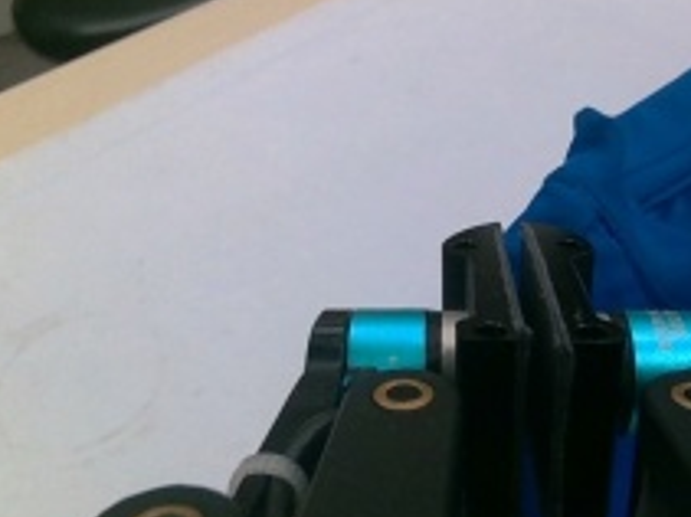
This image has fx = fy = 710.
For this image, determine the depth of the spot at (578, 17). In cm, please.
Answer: 33.2
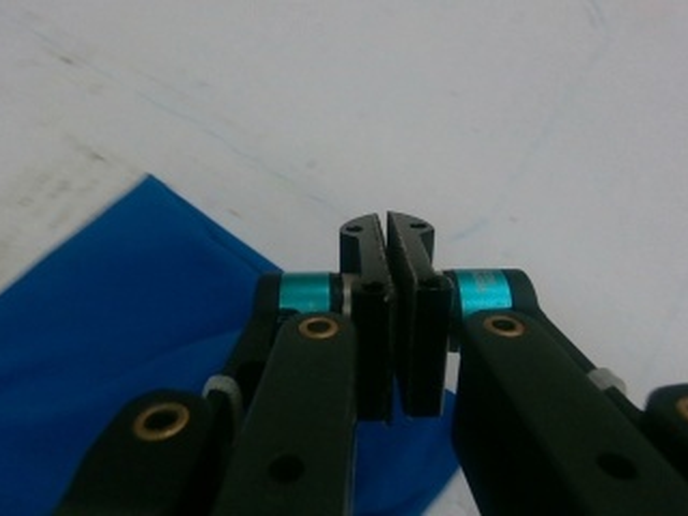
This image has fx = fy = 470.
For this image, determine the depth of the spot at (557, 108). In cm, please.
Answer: 21.0
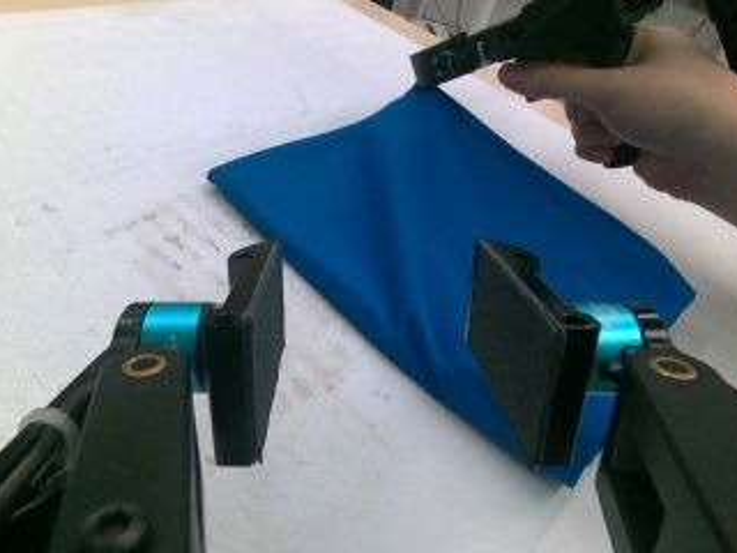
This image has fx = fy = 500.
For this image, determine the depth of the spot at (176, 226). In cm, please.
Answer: 23.7
